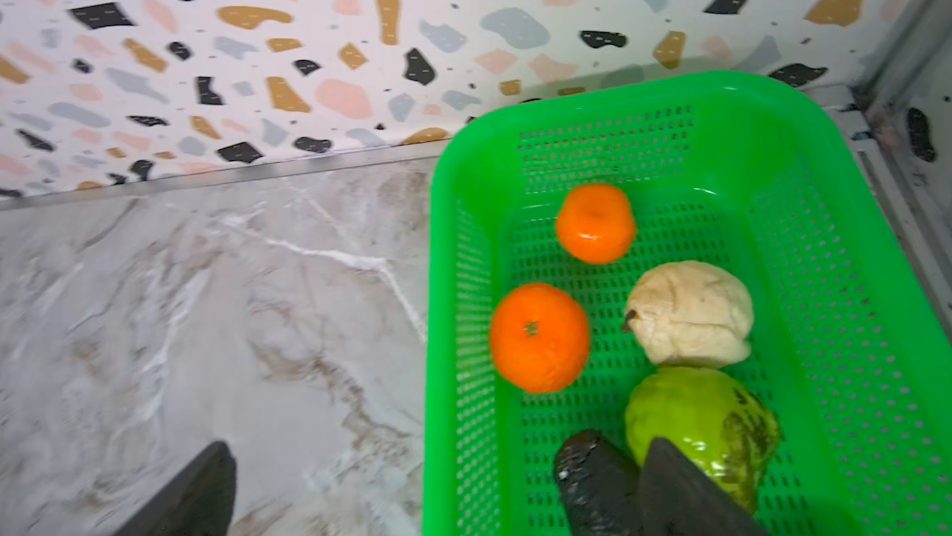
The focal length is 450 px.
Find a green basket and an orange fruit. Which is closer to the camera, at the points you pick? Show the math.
Green basket: at (895, 501), depth ~ 23.6 cm
Orange fruit: at (541, 322), depth ~ 31.4 cm
Compare the depths: 23.6 < 31.4
Closer to the camera: green basket
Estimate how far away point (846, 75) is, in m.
0.413
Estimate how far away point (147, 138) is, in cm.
54.6
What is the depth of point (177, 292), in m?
0.488
